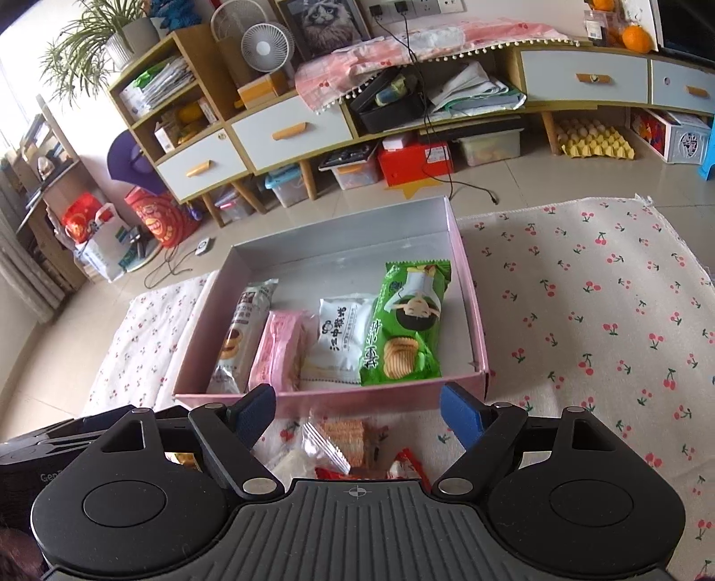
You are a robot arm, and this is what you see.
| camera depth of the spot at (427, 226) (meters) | 0.336 |
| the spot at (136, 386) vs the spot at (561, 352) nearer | spot at (561, 352) |
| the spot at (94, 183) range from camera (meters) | 1.390 |
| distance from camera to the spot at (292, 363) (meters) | 0.262 |
